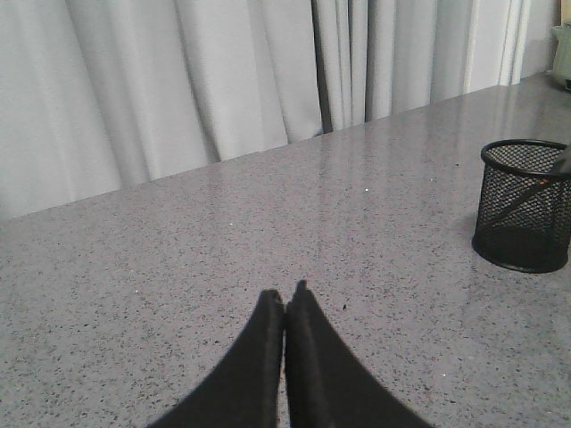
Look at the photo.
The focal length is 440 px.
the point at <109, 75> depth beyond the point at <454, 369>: 273 mm
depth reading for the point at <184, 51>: 626 mm
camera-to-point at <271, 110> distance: 712 mm
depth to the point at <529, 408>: 274 mm
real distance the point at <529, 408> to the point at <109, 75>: 565 mm
